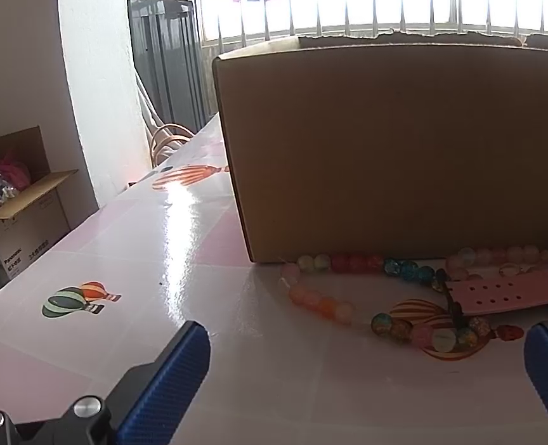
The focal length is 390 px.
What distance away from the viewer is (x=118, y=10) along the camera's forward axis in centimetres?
103.8

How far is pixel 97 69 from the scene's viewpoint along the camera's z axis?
40.16 inches

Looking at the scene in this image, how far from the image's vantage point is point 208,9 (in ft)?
7.15

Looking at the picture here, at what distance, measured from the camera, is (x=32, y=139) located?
110.4cm

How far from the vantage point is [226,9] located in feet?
7.01

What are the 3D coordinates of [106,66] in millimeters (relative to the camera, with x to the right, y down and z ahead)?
(-531, -458, 1048)

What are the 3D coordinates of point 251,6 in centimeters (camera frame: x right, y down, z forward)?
(-19.1, -127.2, 207.1)

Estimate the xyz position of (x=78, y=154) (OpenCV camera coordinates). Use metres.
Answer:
(-0.604, -0.197, 1.074)

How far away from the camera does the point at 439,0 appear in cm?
166.8

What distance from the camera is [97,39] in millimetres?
993

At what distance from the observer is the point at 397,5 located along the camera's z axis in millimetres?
1772

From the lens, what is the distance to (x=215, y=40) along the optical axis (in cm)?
225.6

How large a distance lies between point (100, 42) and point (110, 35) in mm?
51
